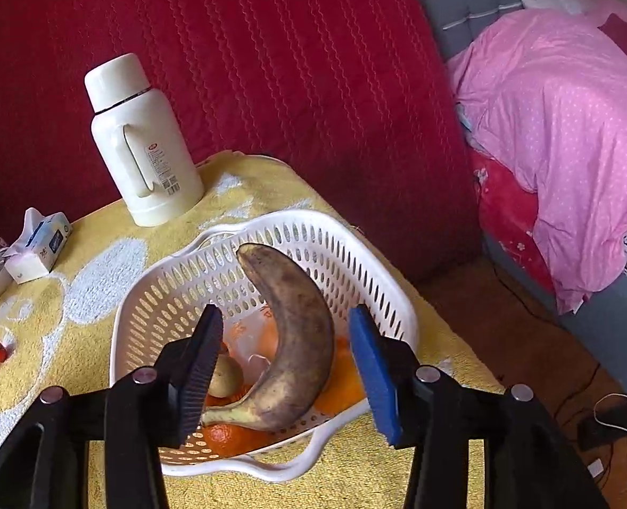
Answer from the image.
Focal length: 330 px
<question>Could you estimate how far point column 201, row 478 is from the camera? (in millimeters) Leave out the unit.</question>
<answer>163</answer>
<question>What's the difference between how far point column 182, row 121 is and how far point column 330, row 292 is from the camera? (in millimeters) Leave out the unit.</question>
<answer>586</answer>
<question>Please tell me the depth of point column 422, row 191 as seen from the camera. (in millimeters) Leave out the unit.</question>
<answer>1052</answer>
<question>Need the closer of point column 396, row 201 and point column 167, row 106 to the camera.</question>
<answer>point column 167, row 106</answer>
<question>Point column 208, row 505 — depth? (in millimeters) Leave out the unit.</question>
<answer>148</answer>
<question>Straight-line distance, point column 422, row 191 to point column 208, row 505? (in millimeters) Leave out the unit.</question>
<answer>1065</answer>
